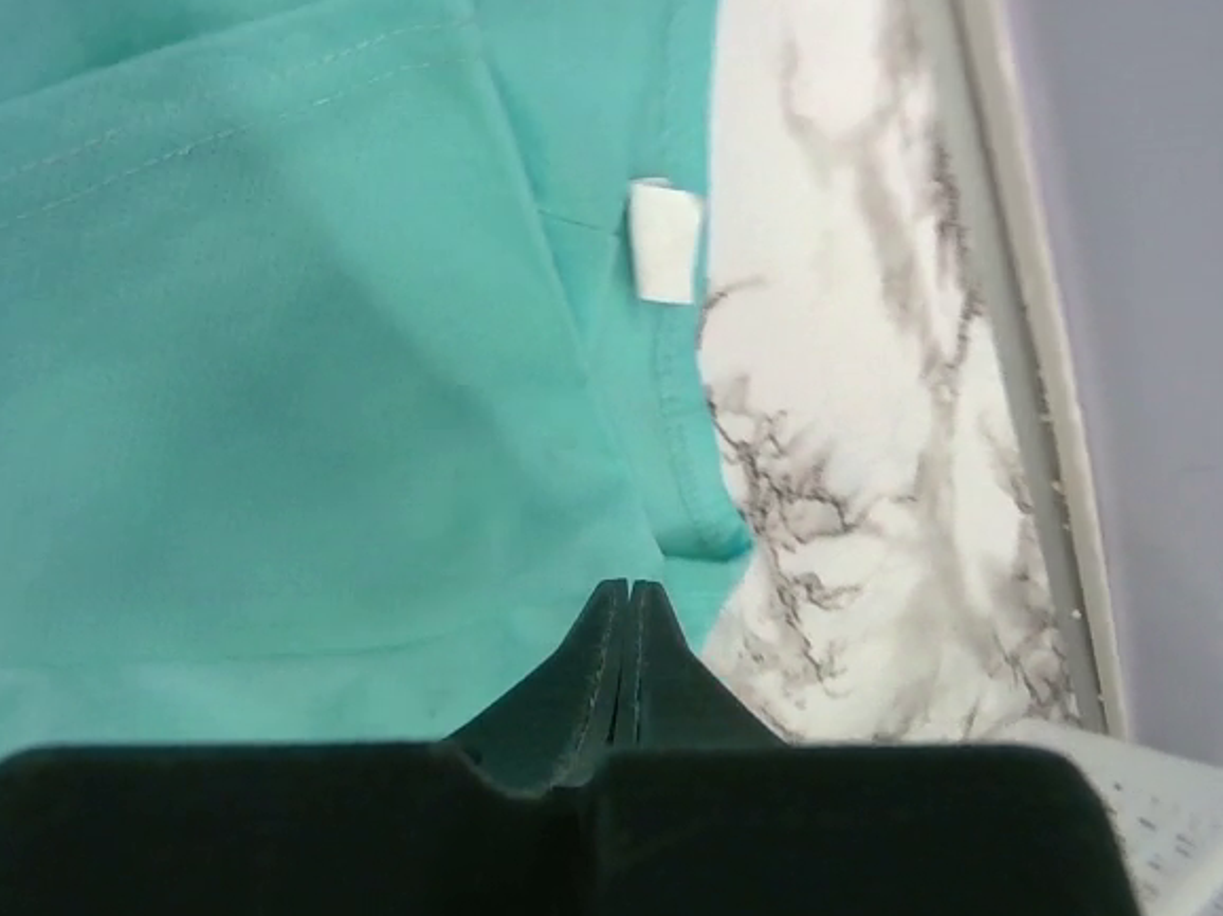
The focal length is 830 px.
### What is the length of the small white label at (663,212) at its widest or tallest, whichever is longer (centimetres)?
2.7 cm

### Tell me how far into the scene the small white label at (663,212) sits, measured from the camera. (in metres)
0.189 m

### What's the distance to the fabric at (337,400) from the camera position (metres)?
0.174 m

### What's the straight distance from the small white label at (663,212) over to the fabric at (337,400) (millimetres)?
83 mm

